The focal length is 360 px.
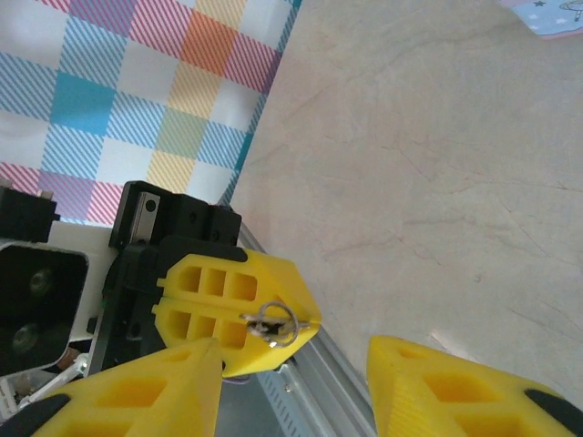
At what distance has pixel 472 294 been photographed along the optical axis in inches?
11.95

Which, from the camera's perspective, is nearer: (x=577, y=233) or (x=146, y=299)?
(x=146, y=299)

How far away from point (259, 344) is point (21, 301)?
0.084 metres

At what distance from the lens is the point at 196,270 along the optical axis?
0.496ft

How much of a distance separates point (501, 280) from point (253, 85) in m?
0.603

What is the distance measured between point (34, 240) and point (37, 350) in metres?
0.043

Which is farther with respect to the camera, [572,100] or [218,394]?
[572,100]

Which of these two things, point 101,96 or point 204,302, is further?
point 101,96

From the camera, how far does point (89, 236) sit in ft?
0.510

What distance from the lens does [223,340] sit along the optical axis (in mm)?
141

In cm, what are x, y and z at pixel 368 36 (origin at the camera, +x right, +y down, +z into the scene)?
(10.7, -24.2, 47.0)

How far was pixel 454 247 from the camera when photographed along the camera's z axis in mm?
324

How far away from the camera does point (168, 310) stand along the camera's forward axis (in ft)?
0.484

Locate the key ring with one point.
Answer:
(273, 325)

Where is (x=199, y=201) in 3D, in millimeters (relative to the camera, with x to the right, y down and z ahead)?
(-48, -10, 195)

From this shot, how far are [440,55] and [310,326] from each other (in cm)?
34.8

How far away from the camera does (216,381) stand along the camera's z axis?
0.088 meters

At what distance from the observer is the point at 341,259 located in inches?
17.54
